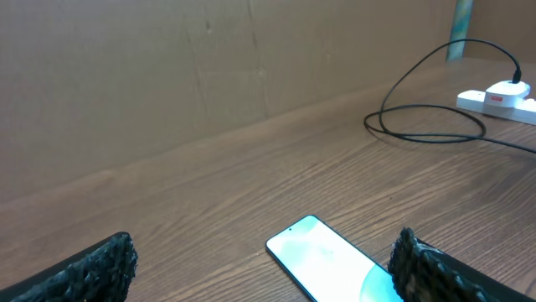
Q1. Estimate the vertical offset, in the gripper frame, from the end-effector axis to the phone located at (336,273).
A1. 0.154 m down

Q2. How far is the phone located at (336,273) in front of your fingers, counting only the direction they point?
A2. 0.117 m

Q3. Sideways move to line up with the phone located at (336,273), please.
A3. 0.067 m to the right

